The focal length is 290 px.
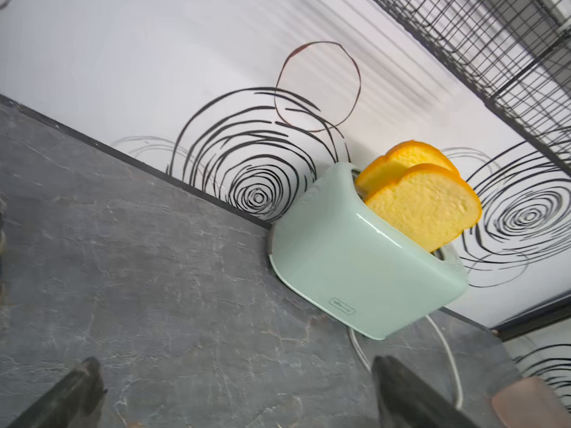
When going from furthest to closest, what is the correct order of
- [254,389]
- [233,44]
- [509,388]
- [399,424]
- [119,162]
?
1. [509,388]
2. [119,162]
3. [233,44]
4. [254,389]
5. [399,424]

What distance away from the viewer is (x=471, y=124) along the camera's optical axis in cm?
46.6

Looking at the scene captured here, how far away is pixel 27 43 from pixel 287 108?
13.19 inches

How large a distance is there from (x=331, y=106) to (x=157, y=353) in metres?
0.360

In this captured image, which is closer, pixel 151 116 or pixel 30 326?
pixel 30 326

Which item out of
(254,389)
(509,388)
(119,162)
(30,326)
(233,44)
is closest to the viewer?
(30,326)

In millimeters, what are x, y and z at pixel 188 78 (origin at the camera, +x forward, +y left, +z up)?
(356, 128, 167)

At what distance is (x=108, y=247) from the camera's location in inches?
11.33

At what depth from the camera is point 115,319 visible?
0.253 m

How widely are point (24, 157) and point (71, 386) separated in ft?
1.111

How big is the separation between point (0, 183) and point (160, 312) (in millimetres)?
209

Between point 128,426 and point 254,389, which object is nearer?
point 128,426

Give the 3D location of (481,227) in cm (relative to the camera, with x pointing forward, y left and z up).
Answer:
(61.0, -35.8, -2.2)

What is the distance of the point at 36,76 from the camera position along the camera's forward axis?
31.3cm

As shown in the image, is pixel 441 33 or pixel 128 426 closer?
pixel 128 426

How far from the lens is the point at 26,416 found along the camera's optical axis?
0.059 metres

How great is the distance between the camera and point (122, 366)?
236 millimetres

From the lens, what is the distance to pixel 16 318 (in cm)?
20.3

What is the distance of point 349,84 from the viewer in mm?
400

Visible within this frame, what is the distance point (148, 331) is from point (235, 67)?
31.0 centimetres

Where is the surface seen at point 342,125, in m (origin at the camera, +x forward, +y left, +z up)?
(0.435, -0.078, 0.121)

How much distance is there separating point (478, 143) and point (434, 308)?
24.8cm

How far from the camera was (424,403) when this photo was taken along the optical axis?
79mm
